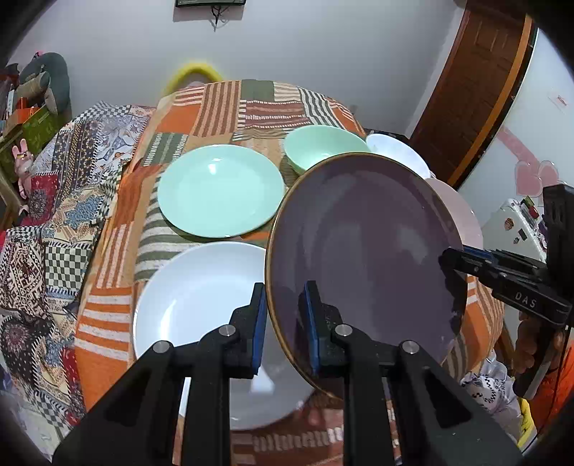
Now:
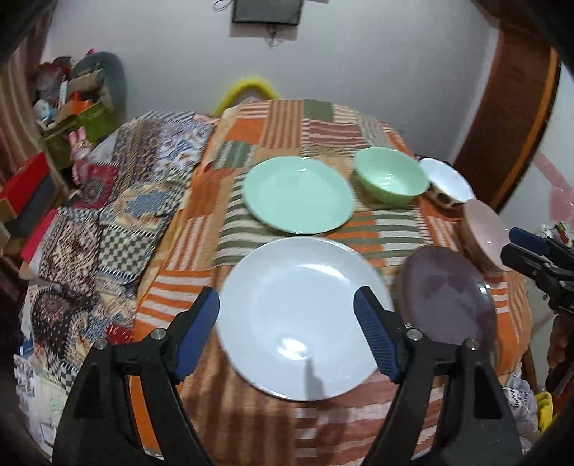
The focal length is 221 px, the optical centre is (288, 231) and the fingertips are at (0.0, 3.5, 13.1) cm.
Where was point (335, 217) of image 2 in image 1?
[262, 210]
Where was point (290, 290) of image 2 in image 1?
[205, 306]
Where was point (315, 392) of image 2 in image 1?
[250, 416]
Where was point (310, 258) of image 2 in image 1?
[224, 267]
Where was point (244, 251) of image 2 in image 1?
[158, 264]
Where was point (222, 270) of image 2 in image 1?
[139, 287]
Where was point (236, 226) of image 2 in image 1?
[152, 234]
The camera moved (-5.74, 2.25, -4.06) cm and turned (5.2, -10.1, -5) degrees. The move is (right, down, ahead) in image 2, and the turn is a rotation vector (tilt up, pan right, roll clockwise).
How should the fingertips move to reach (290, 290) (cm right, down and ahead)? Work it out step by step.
Match in image 1: (205, 306)
Lens distortion: too large to triangulate
Depth by eye ≈ 25.5 cm
Right of the camera = (x - centre x) · depth / focal length = (290 - 288) · 25.5 / 221 = 0.2 cm
Down from the camera = (y - centre y) · depth / focal length = (290 - 231) · 25.5 / 221 = 6.8 cm
From the fingertips = (right, down, depth) - fingertips = (0.2, 6.8, 25.5) - (0.0, 3.5, 13.1) = (0.2, 3.3, 12.4) cm
Between the fingers? no
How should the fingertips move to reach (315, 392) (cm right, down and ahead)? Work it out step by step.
Match in image 1: (250, 416)
Lens distortion: too large to triangulate
Depth by eye ≈ 16.9 cm
Right of the camera ≈ 2.6 cm
Down from the camera ≈ 15.4 cm
From the fingertips = (right, down, depth) - fingertips = (2.6, 15.4, 16.9) - (0.0, 3.5, 13.1) = (2.6, 11.9, 3.8) cm
Between the fingers? no
